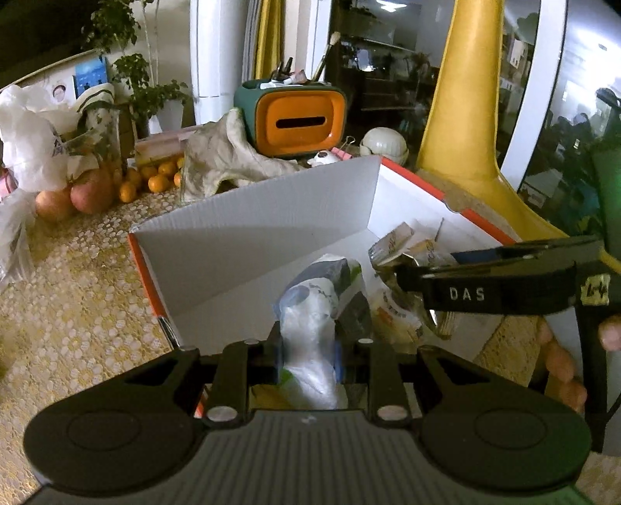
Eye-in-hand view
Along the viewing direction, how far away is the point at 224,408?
0.2 feet
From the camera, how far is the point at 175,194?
1.4 feet
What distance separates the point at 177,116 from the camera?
4.6 feet
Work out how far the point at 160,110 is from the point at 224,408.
5.4 feet
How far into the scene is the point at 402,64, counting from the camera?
7.7 feet
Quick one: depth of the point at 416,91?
8.3 feet
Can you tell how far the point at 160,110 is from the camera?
4.2 feet
